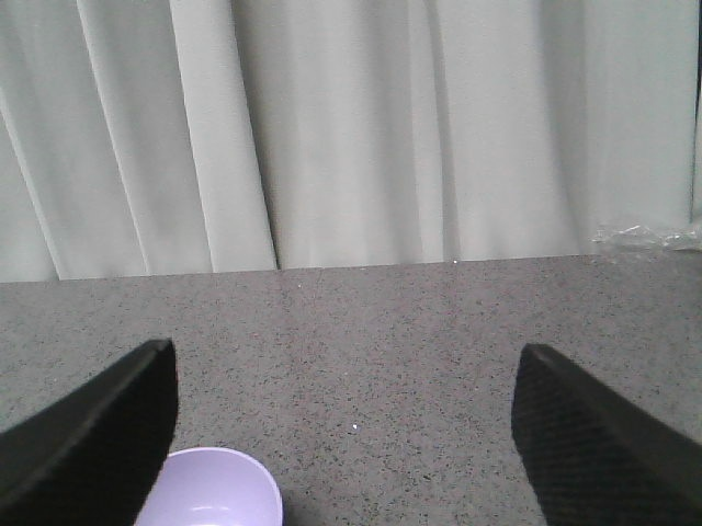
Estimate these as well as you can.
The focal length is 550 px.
Input: so is the bowl left of the tool tip or what
Output: yes
Input: Still short of the bowl after the jaws advance 13 inches straight ahead?
Output: no
Input: Quick one: in the hand's frame, is the bowl up or down from the tool line, and how far in inches? Round it.
Output: Target offset 9 inches down.
